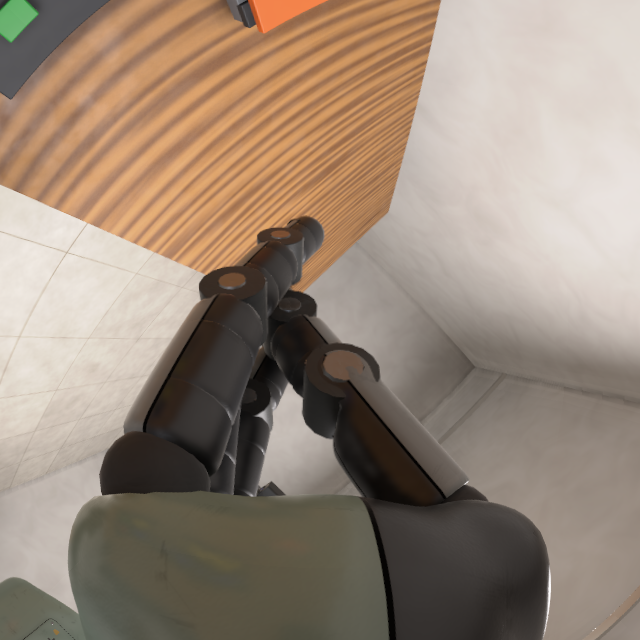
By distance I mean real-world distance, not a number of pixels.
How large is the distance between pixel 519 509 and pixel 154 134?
272.3 cm

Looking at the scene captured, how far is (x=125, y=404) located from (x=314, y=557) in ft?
13.049

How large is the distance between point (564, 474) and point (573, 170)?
1959mm

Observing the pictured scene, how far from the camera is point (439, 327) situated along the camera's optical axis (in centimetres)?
484.4

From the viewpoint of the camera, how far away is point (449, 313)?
3920mm

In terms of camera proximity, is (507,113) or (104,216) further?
(507,113)

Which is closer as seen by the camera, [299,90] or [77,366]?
[299,90]

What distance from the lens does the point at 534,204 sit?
128.3 centimetres

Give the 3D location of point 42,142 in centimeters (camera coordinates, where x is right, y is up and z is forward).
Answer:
(-36.4, 23.3, 25.1)

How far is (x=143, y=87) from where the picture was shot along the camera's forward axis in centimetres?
31.3

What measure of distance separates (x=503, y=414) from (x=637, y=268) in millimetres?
2483

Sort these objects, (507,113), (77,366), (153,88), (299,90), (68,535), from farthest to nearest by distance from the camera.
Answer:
(68,535) > (77,366) > (507,113) > (299,90) > (153,88)

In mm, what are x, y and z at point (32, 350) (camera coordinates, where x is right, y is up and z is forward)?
(-1721, -183, 1328)

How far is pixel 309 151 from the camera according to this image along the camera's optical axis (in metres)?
0.796

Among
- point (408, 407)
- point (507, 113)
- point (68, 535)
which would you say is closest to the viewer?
point (507, 113)

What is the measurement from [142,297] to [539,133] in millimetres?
2495

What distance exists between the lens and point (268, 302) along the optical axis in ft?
0.278

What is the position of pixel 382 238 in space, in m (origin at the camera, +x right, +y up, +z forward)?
(0.792, 1.032, 3.855)

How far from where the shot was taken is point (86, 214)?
1.349 ft

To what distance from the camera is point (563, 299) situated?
5.245ft

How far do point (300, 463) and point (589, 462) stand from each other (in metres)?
4.364

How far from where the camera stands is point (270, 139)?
63.7 centimetres

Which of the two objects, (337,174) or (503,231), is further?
(503,231)
